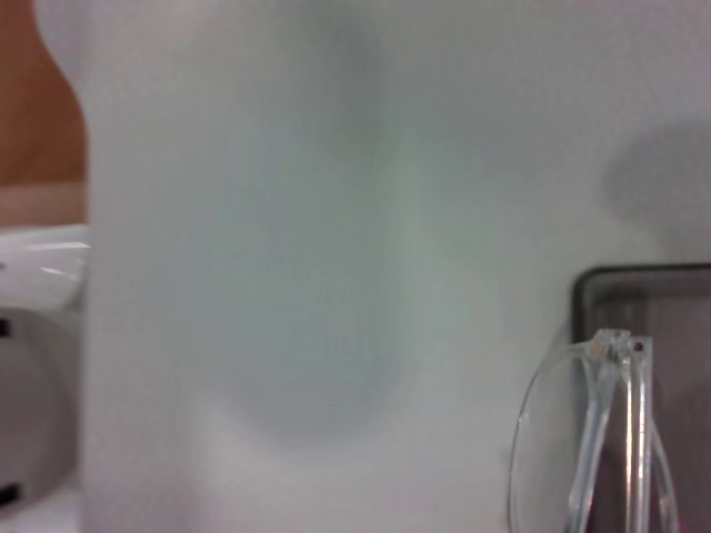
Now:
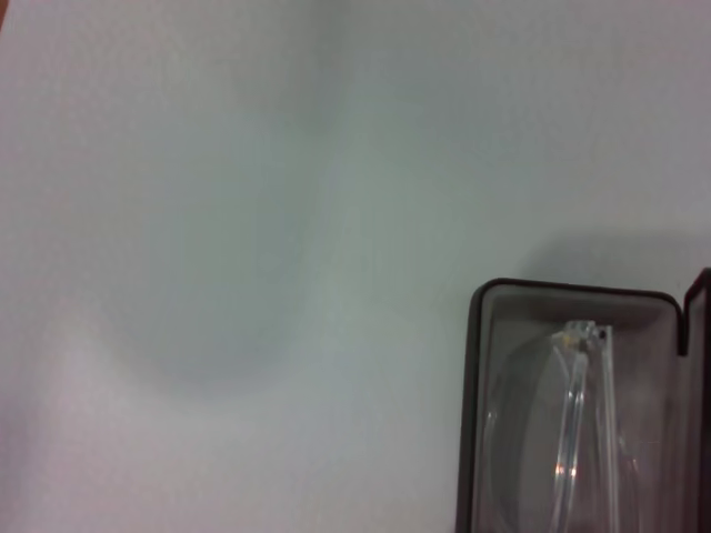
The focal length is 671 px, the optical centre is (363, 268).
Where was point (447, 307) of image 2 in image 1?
[527, 304]
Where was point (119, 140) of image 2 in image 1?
[198, 229]
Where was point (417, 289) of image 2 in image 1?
[495, 295]
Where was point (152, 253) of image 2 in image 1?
[253, 321]
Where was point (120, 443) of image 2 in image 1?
[270, 492]
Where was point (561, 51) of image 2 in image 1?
[578, 34]
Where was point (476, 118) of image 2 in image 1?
[511, 121]
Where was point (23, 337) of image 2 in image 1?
[165, 420]
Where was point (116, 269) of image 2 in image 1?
[226, 343]
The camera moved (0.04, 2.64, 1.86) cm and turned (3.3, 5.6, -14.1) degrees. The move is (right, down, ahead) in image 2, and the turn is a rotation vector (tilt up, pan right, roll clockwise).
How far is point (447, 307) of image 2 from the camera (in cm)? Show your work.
In image 1: (527, 304)
Lens distortion: small
Without the rotation = (527, 304) rotated by (-3.3, -5.6, 14.1) degrees = (442, 372)
Parallax in y = 372 - 307 = 65 px
Pixels from centre = 372 - 268 = 104 px
Depth = (focal length * move down - pixels from centre * move ahead) / parallax = (671 * 2.64 - 104 * 1.86) / 65 = (1771.44 - 193.44) / 65 = 1578 / 65 = 24.3 cm
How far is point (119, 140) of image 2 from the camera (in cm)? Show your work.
In image 1: (198, 229)
Lens distortion: small
Without the rotation = (198, 229) rotated by (-3.3, -5.6, 14.1) degrees = (138, 219)
Parallax in y = 219 - 140 = 79 px
Pixels from centre = 219 - 268 = -49 px
Depth = (focal length * move down - pixels from centre * move ahead) / parallax = (671 * 2.64 - (-49) * 1.86) / 79 = (1771.44 - (-91.14)) / 79 = 1862.58 / 79 = 23.6 cm
